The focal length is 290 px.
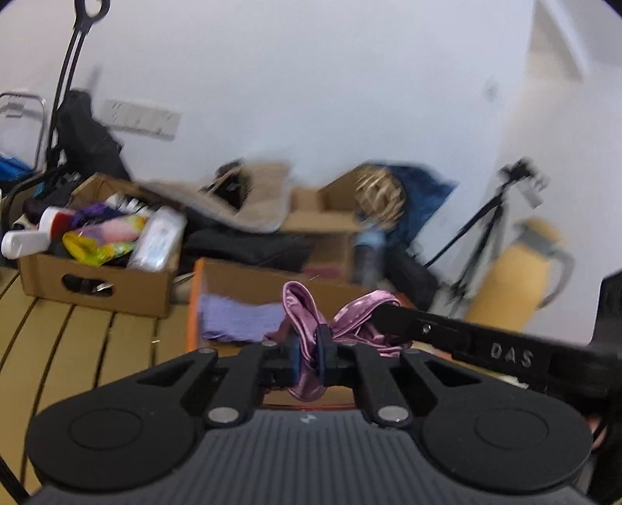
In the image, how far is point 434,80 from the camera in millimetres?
898

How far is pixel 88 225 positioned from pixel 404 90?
1035 mm

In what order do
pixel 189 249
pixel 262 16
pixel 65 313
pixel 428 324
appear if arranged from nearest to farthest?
pixel 428 324, pixel 65 313, pixel 189 249, pixel 262 16

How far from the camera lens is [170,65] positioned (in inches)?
24.48

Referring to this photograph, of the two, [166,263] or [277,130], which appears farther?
[277,130]

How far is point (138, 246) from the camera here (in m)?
0.30

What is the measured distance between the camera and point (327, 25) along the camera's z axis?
70.0cm

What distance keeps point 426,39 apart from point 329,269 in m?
0.96

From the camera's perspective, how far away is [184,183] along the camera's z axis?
493 millimetres

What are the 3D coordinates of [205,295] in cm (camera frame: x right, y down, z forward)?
(-13.7, 4.7, 36.5)

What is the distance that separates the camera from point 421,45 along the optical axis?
2.667 feet

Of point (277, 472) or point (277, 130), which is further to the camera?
point (277, 130)

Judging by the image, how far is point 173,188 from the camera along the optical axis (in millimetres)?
472

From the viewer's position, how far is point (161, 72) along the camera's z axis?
62.4cm

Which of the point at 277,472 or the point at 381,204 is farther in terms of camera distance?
the point at 381,204

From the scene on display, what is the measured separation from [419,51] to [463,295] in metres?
1.01

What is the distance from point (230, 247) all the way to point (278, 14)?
753 mm

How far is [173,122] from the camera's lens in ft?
2.33

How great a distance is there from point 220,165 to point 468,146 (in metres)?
1.04

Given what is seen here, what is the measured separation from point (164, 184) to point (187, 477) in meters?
0.53

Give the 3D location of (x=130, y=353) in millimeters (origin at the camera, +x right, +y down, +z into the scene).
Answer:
(-192, 101, 257)

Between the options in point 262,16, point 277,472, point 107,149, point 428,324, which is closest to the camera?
point 277,472

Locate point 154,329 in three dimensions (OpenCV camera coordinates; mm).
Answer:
(-186, 84, 306)
